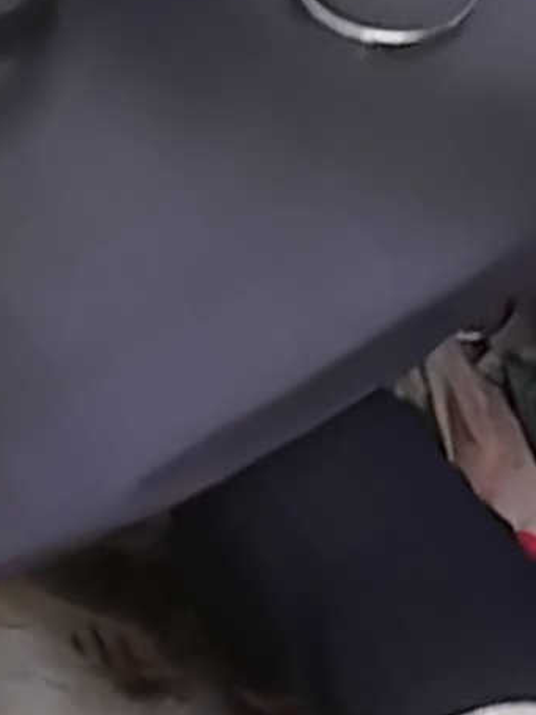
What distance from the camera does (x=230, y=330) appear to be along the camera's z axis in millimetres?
379

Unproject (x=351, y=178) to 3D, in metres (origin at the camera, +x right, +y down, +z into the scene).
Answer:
(0.028, -0.060, 0.391)

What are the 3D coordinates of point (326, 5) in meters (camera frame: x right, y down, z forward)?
(0.020, -0.121, 0.397)

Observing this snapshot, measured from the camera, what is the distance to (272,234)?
0.383 meters

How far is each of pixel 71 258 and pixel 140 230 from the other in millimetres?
24

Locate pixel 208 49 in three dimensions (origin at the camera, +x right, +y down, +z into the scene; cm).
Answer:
(-2.0, -10.4, 38.6)

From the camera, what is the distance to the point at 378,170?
0.396 m

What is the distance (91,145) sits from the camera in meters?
0.377

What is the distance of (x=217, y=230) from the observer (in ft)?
1.244

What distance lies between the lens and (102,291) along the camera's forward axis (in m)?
0.370

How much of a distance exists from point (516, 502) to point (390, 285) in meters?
0.513

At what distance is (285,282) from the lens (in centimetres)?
38.4

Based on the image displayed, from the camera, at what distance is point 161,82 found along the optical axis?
1.253ft

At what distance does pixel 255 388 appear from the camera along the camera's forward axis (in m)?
0.380
